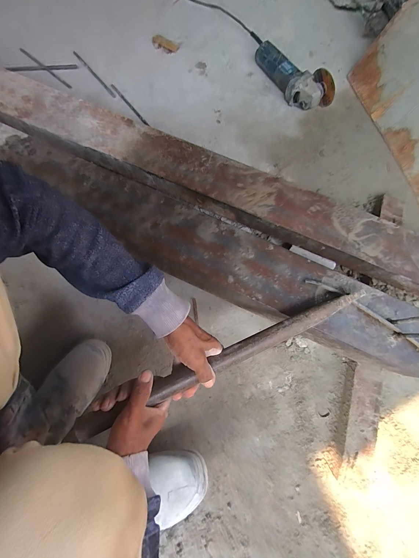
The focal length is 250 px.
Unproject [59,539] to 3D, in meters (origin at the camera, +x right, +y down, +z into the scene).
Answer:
(-0.075, 0.130, 0.123)

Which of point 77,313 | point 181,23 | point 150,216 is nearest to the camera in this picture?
point 150,216

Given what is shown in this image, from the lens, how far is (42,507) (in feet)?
0.416

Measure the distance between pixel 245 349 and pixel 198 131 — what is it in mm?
638

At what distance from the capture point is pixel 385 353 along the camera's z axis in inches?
16.97

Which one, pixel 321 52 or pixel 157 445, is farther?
pixel 321 52

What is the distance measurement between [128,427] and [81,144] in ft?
1.926

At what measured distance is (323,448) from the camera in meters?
0.517

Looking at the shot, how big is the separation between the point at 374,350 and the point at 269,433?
273mm

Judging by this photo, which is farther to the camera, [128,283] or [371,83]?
[371,83]

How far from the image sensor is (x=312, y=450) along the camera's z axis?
0.513 meters

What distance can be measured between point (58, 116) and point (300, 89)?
2.085 feet

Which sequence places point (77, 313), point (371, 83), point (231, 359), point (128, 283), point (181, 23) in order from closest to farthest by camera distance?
point (128, 283) → point (231, 359) → point (77, 313) → point (371, 83) → point (181, 23)

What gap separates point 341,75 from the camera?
78.8 cm

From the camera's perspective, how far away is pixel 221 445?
0.508m

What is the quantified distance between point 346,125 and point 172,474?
97.8 centimetres

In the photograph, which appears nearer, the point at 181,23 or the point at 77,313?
the point at 77,313

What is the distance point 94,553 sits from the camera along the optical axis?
128mm

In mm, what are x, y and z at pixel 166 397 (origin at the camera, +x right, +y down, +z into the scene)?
(-61, 169, 352)

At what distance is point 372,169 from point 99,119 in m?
0.735

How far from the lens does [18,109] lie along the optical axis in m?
0.578

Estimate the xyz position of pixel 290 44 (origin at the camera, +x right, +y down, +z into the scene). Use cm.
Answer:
(27.3, -79.0, 83.5)

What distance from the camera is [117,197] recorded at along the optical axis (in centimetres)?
48.3
